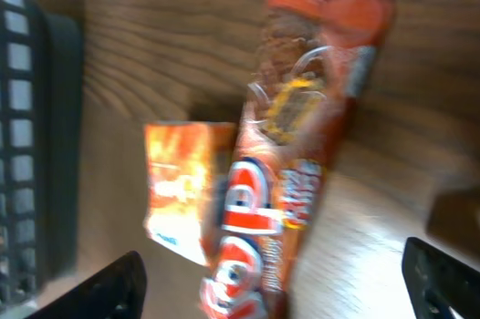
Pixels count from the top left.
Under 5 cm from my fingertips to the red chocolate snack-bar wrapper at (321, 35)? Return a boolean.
False
